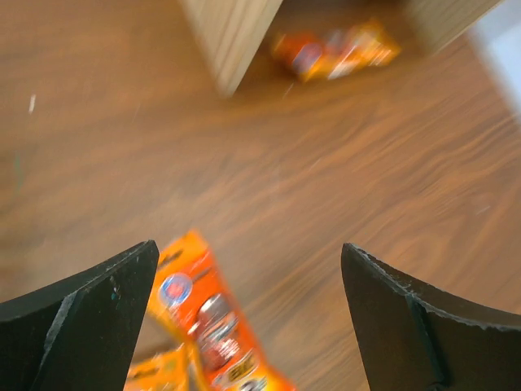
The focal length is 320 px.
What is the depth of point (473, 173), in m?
0.489
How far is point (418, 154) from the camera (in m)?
0.453
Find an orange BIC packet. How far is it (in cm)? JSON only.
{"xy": [334, 56], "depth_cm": 40.0}
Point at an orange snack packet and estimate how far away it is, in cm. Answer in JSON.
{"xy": [164, 372], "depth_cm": 25.6}
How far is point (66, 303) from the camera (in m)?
0.080
